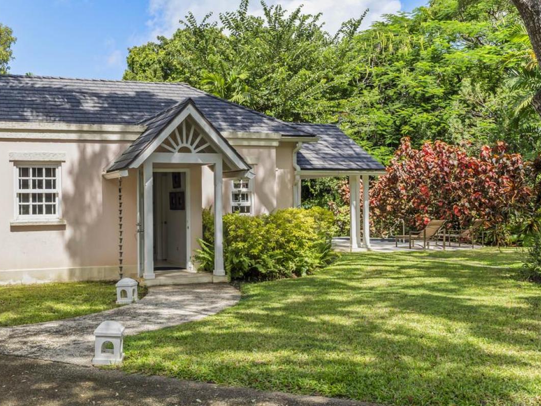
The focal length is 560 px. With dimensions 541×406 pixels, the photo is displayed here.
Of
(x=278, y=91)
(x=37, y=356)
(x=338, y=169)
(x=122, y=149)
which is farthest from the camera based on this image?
(x=278, y=91)

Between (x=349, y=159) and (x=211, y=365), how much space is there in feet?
44.5

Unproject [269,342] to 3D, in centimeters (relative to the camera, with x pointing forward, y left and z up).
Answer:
(658, 2, -161)

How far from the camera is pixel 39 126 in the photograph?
481 inches

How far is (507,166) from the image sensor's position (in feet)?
64.3

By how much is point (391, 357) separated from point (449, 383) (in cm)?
89

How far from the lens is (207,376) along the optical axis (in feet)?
17.3

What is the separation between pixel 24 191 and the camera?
12073mm

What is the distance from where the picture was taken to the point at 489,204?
1981 centimetres

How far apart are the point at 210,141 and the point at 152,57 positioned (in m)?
22.6

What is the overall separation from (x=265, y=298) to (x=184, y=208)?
14.1 ft

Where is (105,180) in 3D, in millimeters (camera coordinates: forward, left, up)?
(13009, 3927, 538)

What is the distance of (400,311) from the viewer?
8.51 meters

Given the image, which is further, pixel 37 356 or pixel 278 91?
pixel 278 91

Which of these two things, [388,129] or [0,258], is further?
[388,129]

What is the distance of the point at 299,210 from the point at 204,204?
7.57 feet

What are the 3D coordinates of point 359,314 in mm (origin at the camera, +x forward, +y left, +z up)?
(8346, -1249, -1594)

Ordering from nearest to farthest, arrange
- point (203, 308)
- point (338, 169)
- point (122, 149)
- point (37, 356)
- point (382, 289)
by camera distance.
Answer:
point (37, 356), point (203, 308), point (382, 289), point (122, 149), point (338, 169)

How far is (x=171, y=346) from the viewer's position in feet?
20.8

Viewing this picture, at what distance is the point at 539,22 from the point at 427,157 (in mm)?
10033

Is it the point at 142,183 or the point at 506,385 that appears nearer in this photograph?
the point at 506,385

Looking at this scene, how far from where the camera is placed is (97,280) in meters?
12.7

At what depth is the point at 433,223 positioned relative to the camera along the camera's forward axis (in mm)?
19160
